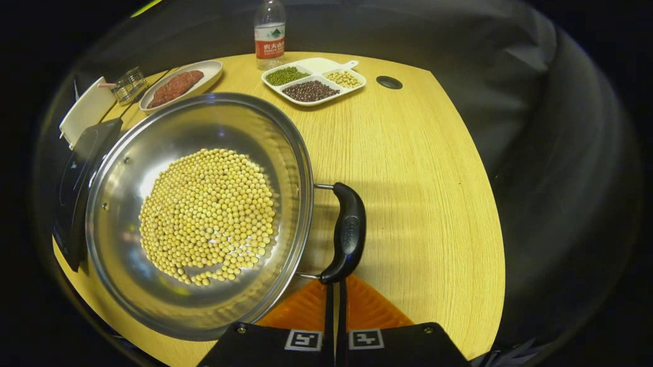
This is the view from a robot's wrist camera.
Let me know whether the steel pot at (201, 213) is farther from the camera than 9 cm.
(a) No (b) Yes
b
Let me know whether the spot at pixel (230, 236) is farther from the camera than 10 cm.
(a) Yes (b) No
a
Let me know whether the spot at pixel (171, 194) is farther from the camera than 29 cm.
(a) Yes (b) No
b
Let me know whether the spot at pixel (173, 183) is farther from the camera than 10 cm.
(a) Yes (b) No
a
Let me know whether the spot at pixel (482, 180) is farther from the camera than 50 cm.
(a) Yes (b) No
b
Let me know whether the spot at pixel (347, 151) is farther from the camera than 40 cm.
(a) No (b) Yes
a
